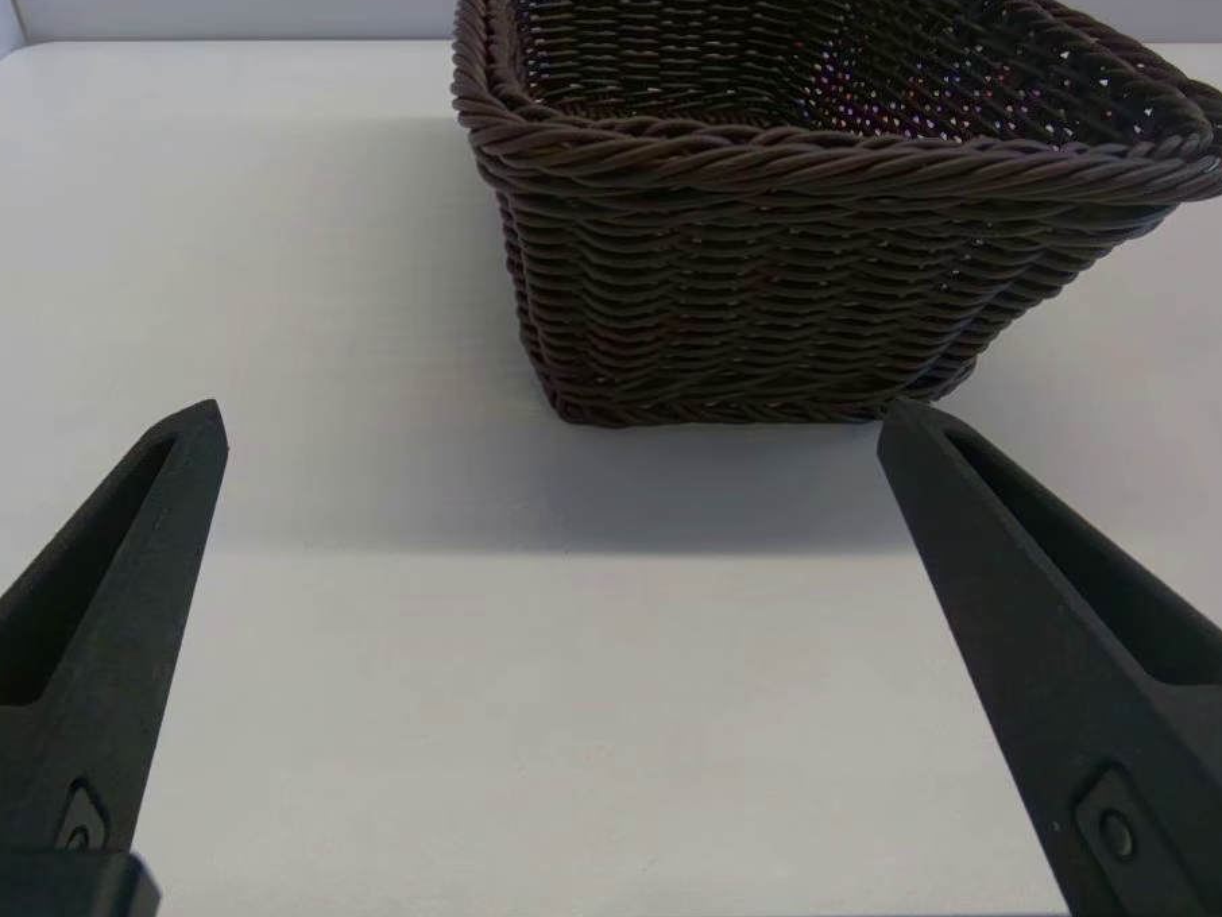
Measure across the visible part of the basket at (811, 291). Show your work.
Physical span ≈ 16.6 cm
Edge pixels: (497, 198), (1210, 198)
Apparent span = 1210 - 497 = 713 px
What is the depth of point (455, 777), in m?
0.195
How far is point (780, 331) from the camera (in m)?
0.248
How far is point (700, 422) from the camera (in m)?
0.286
